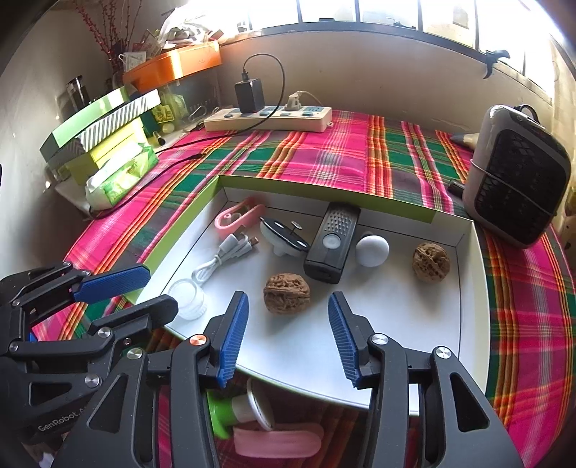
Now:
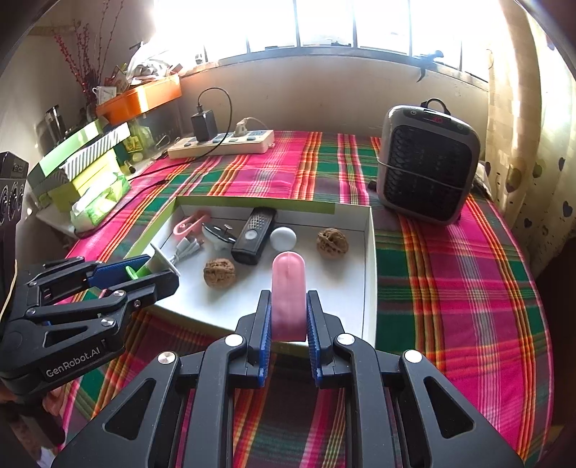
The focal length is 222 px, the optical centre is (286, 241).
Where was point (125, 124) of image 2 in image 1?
[155, 91]
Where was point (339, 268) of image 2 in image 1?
[434, 293]
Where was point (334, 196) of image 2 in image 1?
[416, 196]
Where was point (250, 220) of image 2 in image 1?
[328, 220]
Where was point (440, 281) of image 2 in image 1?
[520, 315]
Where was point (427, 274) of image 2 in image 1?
[511, 306]
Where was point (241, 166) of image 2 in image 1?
[296, 144]
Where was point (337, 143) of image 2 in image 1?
[402, 132]
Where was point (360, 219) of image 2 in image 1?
[458, 233]
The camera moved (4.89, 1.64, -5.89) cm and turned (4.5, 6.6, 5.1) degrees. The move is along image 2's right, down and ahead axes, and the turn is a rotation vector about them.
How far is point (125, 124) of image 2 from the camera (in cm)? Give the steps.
In image 1: (155, 91)
Lens distortion: too large to triangulate
Estimated depth ≈ 38.8 cm
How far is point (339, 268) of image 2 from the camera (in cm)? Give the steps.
In image 1: (434, 293)
Lens distortion: too large to triangulate
Estimated depth ≈ 20.3 cm
